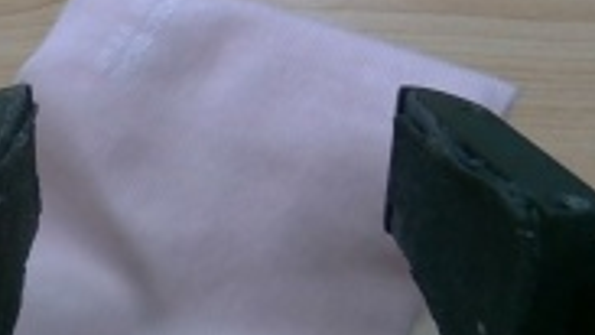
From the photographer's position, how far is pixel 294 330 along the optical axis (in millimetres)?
134

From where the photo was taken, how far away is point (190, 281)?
0.136m

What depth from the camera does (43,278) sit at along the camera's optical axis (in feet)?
0.456

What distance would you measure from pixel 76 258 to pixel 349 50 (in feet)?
0.237

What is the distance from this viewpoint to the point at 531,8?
0.193 meters

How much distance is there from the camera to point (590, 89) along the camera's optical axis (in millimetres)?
181

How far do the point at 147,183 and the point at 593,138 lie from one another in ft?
0.332

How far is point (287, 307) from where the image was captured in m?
0.136

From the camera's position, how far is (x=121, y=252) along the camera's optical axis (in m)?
0.138

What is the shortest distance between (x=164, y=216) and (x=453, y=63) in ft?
0.274

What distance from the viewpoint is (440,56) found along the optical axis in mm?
182

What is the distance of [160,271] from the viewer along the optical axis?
0.136 metres

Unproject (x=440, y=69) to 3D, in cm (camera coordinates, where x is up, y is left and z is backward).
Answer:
(2.2, -3.0, -16.2)

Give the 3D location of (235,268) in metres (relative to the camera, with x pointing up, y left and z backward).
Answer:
(-0.019, 0.012, -0.137)

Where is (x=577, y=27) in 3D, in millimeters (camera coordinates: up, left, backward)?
(36, -69, -191)
